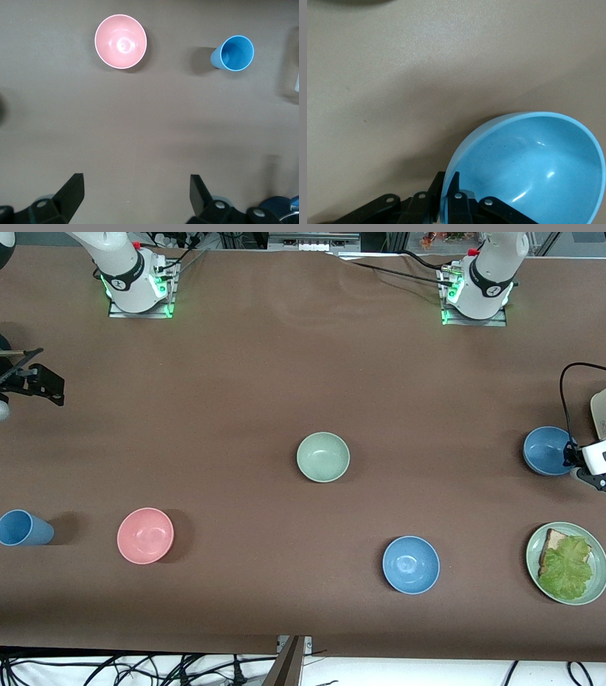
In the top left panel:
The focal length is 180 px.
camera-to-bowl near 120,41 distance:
50.6 centimetres
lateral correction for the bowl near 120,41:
7.1 centimetres to the left
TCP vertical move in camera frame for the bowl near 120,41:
up
